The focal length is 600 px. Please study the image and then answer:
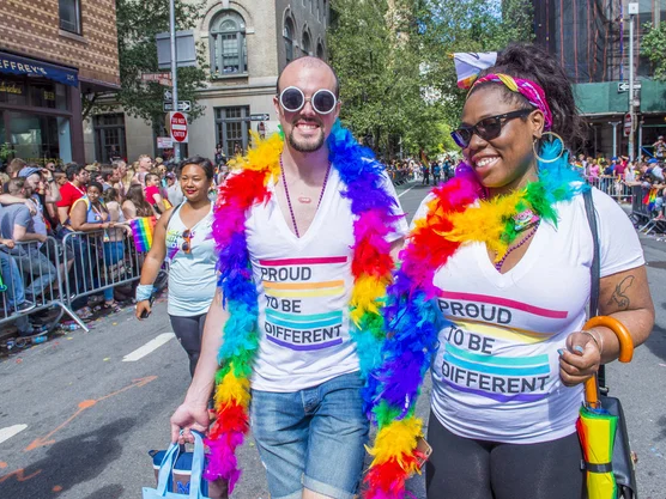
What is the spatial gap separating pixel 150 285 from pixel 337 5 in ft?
113

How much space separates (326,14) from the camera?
1726 inches

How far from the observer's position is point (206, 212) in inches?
173

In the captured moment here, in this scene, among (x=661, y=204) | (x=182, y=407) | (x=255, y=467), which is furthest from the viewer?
(x=661, y=204)

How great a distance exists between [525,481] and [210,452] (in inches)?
45.0

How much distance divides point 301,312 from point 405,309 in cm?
39

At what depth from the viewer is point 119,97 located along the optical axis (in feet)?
80.5

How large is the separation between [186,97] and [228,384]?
2549 cm

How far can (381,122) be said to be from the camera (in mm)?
31896

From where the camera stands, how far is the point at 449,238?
2.05 metres

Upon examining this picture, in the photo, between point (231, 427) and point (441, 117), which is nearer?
point (231, 427)

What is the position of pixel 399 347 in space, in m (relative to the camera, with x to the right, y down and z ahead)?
(0.24, 0.36, 2.18)

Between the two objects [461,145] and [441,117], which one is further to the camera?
[441,117]

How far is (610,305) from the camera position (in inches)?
74.1

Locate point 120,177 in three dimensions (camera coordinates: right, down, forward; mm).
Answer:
(-4085, -1381, 11515)

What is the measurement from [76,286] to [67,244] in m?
0.56

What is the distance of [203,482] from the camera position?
2.10 metres

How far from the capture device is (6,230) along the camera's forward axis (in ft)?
23.2

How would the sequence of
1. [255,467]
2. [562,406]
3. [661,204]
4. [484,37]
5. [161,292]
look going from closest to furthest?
[562,406] < [255,467] < [161,292] < [661,204] < [484,37]

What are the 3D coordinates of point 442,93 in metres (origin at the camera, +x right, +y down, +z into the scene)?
(6.54, -9.29, 35.93)

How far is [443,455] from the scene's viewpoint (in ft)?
6.65

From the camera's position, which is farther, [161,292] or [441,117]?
[441,117]

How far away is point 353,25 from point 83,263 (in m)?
28.8
